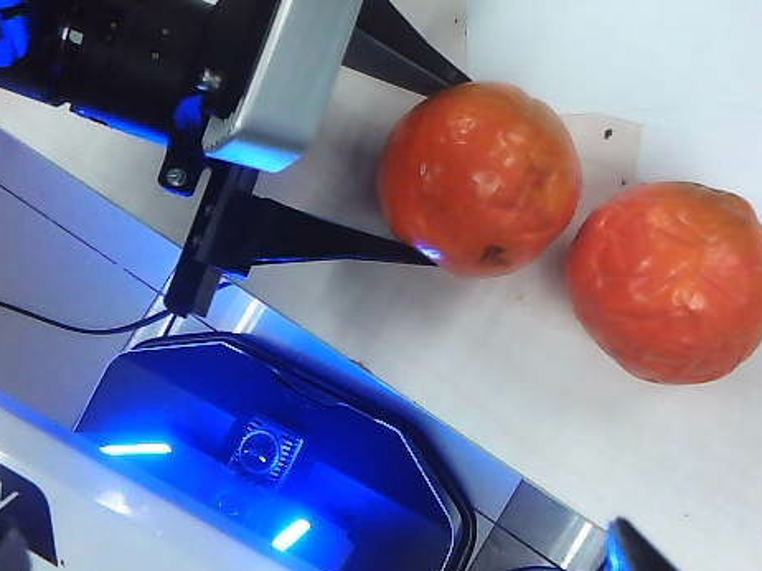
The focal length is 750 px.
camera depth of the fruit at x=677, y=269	25.9 centimeters
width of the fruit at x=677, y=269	7.1 centimeters
